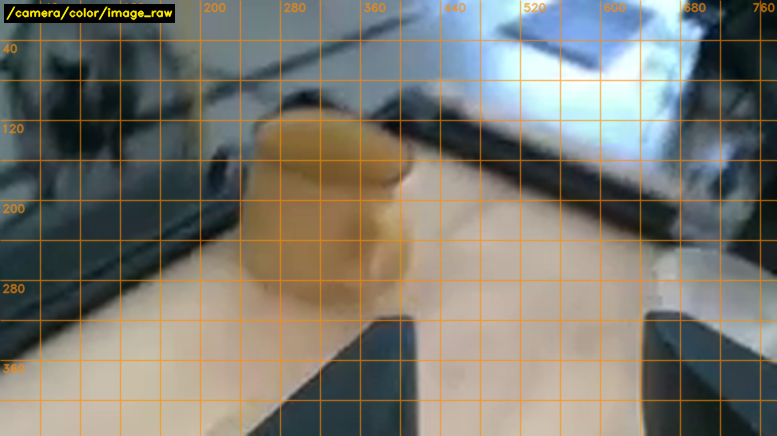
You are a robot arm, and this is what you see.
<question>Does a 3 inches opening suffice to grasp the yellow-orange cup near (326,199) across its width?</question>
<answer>No.</answer>
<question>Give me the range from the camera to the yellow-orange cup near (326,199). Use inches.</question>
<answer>Roughly 26.4 inches.</answer>
